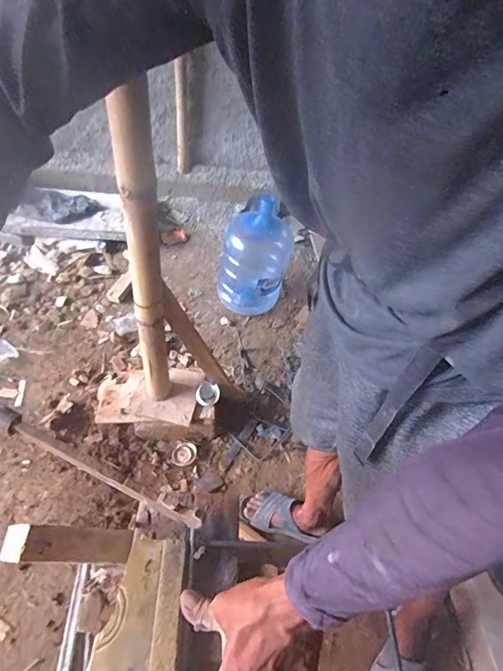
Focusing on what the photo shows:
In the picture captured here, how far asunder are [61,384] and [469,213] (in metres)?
1.464

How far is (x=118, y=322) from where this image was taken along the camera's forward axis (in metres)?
1.692

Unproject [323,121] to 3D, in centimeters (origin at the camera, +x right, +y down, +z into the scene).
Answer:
(4.3, -12.8, 24.3)

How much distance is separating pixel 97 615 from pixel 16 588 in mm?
832

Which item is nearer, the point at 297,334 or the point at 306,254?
the point at 297,334

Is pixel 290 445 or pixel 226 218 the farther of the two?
pixel 226 218

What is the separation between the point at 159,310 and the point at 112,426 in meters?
0.477

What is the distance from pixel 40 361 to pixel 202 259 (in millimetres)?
929

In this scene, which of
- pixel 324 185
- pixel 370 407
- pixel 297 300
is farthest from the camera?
pixel 297 300

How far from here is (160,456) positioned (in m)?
1.289

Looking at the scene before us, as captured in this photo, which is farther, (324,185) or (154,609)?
(154,609)

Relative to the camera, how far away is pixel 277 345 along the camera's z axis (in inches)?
68.93

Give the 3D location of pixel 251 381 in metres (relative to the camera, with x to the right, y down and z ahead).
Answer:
(-0.001, 0.178, 1.577)

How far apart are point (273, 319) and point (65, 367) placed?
89.1 centimetres

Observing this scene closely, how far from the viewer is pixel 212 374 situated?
1357 millimetres

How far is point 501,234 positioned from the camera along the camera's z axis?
0.728 ft

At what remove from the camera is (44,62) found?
0.998 ft

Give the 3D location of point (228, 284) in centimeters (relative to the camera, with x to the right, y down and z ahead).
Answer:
(-10.6, -23.0, 184.5)

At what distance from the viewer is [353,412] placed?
0.590 meters

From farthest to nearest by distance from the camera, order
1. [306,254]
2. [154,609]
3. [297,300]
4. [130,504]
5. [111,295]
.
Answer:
[306,254], [297,300], [111,295], [130,504], [154,609]

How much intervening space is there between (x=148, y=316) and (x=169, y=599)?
0.722 meters

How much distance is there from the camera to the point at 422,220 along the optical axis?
248 millimetres

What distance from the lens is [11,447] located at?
1254 mm
